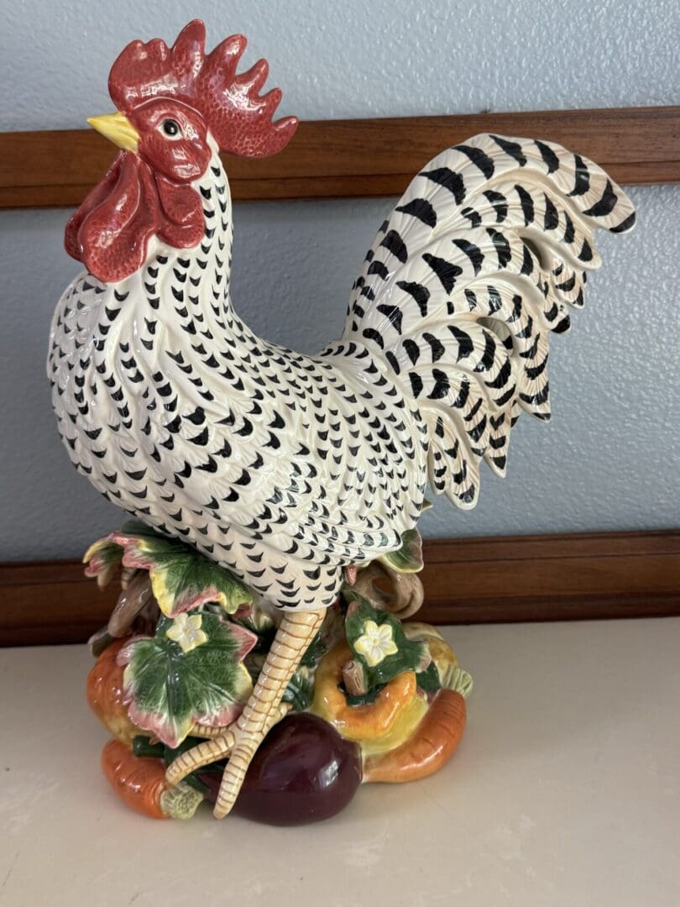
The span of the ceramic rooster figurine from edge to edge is 10.8 inches.
